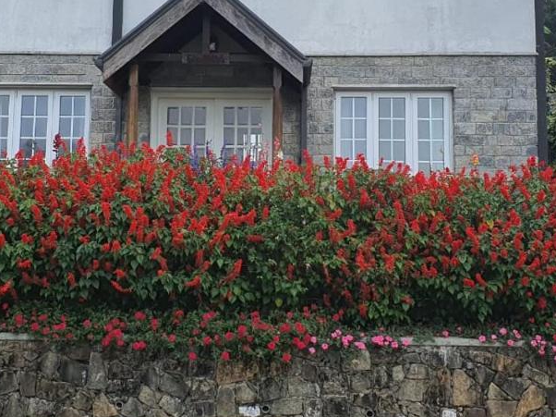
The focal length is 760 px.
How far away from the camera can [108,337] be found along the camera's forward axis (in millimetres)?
6514

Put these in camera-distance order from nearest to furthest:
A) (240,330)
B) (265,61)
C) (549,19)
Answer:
(240,330), (265,61), (549,19)

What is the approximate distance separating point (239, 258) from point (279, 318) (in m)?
0.63

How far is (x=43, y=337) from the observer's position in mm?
6659

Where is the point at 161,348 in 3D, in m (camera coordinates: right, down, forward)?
(-1.01, 1.19, 6.62)

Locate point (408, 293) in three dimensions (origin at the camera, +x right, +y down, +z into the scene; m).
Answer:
(1.16, 0.75, 6.82)

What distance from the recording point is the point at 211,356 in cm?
667

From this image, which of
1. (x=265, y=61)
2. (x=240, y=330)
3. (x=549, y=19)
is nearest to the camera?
(x=240, y=330)

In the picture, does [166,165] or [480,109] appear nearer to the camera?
[166,165]

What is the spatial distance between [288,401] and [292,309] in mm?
786

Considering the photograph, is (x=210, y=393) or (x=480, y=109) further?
(x=480, y=109)

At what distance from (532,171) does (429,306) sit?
5.80 ft

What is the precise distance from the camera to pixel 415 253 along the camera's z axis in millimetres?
6769

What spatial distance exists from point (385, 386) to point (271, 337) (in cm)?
109

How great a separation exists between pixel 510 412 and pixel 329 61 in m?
6.54

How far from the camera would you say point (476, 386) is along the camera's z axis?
6645mm

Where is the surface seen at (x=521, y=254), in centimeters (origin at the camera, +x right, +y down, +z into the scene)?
(210, 39, 658)

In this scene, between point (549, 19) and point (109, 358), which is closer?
point (109, 358)

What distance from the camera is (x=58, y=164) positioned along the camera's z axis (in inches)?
278

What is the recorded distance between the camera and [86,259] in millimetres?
6626

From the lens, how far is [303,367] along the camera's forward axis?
6.69 metres

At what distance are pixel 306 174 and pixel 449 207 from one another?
134 centimetres

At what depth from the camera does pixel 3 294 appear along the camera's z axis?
664 cm
